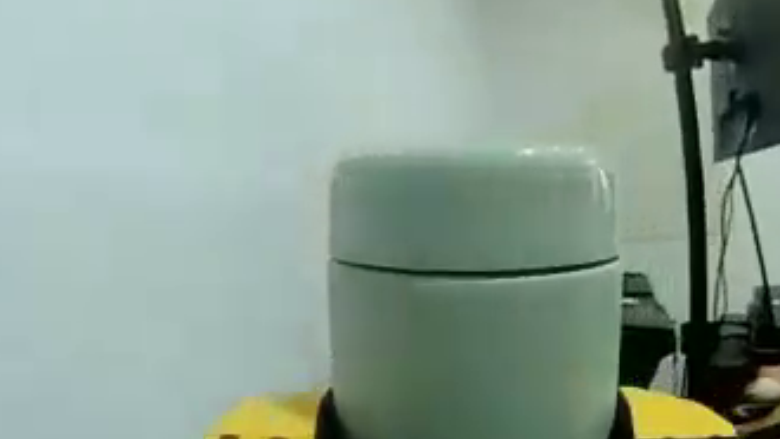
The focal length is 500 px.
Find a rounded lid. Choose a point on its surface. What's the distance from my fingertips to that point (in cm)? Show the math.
Where the fingertips would meet: pixel (448, 363), depth ≈ 12.4 cm
Rounded lid: pixel (483, 211), depth ≈ 7.4 cm
Ahead = object depth - fingertip depth = 7.4 - 12.4 = -5.0 cm
Right of the fingertips ≈ 0.6 cm
Down from the fingertips ≈ -4.4 cm
Distance = sqrt(ahead^2 + right^2 + down^2) = sqrt((-5.0)^2 + 0.6^2 + (-4.4)^2) = 6.7 cm
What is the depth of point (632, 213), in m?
2.197
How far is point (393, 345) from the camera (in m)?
0.077
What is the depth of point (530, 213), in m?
0.075
